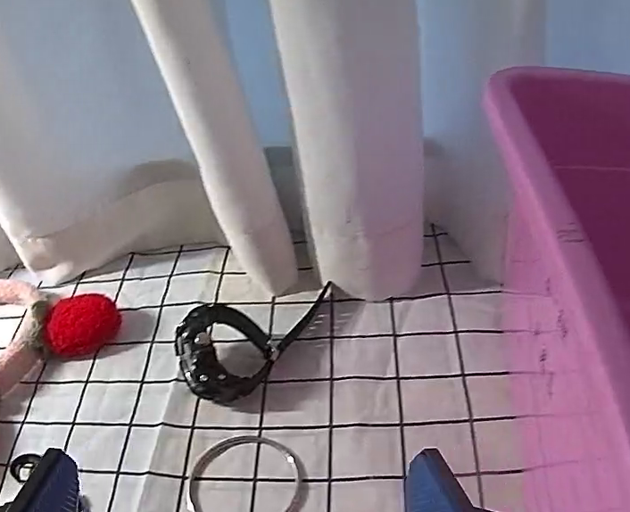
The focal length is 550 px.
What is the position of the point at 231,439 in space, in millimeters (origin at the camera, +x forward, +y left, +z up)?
(345, 54, -120)

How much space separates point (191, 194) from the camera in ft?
1.583

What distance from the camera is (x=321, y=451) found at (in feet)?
1.104

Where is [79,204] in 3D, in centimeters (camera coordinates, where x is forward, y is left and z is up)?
(44.6, 20.2, 4.9)

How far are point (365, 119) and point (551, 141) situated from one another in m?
0.122

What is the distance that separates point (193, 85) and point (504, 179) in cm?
21.8

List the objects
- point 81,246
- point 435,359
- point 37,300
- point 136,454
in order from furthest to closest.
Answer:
point 81,246 > point 37,300 > point 435,359 > point 136,454

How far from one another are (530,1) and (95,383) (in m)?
0.404

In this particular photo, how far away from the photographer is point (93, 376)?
0.396m

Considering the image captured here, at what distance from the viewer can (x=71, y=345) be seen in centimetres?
39.8

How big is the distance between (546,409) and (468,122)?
0.694 feet

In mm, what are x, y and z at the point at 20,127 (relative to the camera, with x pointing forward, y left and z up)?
(382, 227, 109)

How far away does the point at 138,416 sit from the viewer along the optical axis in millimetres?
365

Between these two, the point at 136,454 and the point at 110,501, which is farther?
the point at 136,454

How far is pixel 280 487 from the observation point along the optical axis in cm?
31.9

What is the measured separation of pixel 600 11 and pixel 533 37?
0.294 feet

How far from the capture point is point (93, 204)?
45.4 cm

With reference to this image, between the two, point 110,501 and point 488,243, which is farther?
point 488,243

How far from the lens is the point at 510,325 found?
1.197ft

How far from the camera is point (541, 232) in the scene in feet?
0.663

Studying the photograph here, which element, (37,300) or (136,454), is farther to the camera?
(37,300)

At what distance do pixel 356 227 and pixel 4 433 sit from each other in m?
0.308

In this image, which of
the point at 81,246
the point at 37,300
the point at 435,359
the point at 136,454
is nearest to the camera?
the point at 136,454
